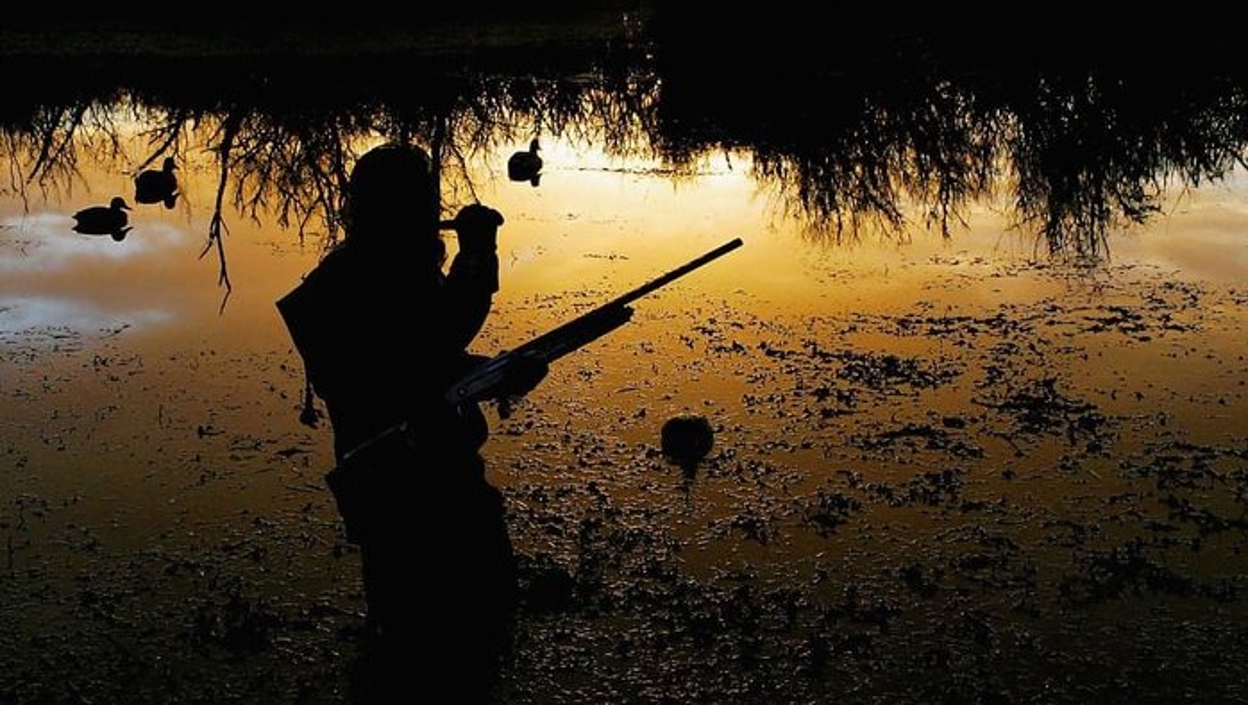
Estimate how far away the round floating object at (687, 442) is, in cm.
616.0
